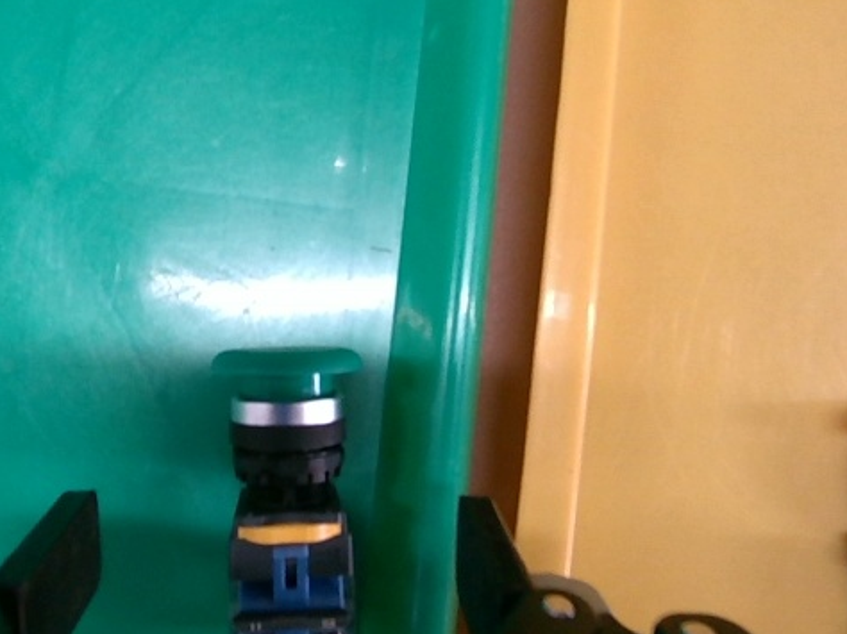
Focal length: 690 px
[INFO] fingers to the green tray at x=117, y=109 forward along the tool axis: 2 in
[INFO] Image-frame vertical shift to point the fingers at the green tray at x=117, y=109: up
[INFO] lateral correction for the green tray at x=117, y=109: left
